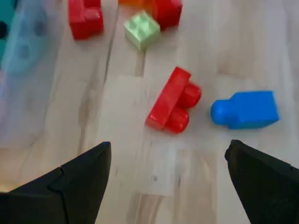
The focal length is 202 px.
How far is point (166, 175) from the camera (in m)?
0.206
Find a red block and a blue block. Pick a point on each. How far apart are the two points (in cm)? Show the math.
Red block: pixel (172, 102), depth ≈ 19.7 cm
Blue block: pixel (246, 111), depth ≈ 19.5 cm
Gap across the image ≈ 7.3 cm
Depth gap = 19.7 − 19.5 = 0.2 cm
Total distance = √(gap across the image² + depth gap²) = √(7.3² + 0.2²) = 7.3 cm
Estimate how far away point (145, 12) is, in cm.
24.2
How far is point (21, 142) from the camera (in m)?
0.214
